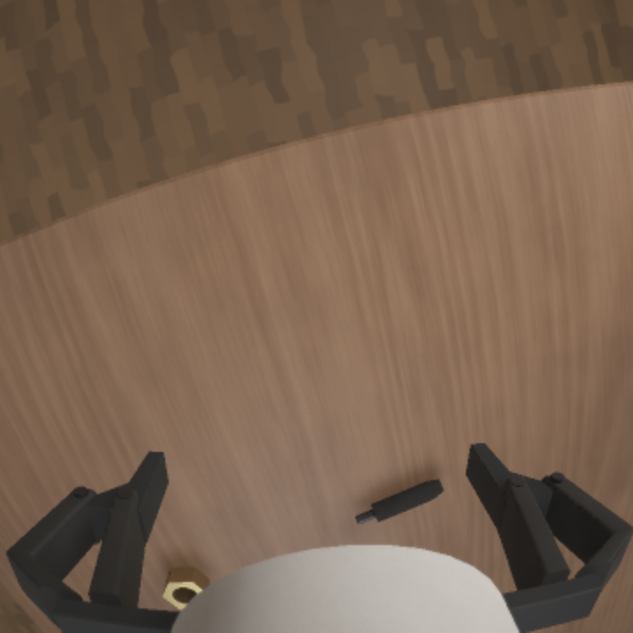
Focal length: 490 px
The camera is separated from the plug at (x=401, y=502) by 25.4 cm.
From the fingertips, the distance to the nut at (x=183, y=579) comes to 15.9 cm.
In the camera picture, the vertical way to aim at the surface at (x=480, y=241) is up.
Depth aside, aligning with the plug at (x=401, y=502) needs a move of 5.0 cm to the right and 7.1 cm down.
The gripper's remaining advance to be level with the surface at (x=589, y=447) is 8.4 cm.
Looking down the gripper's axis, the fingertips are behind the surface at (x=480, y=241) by 7.7 cm.
